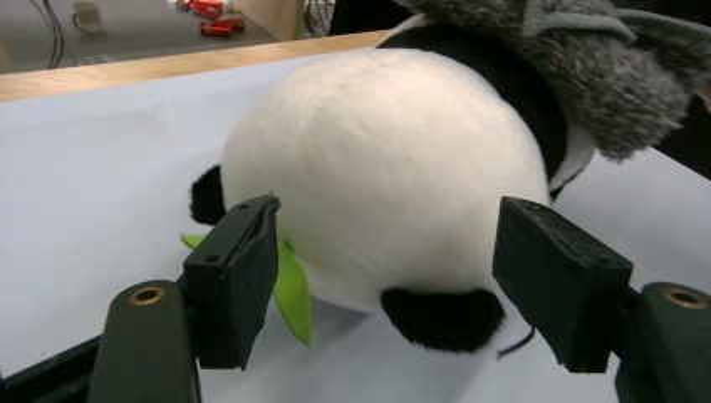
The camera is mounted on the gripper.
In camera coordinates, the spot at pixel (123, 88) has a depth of 0.268 metres.
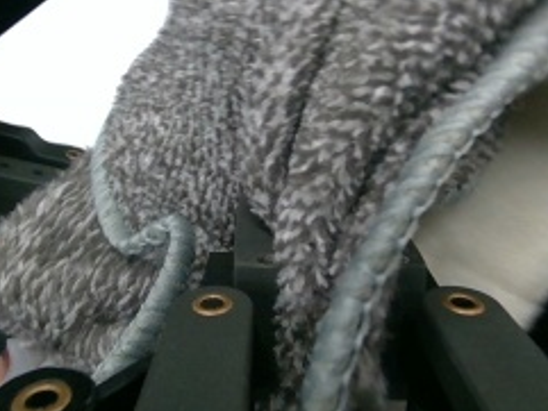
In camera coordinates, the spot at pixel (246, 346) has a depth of 0.065 metres.
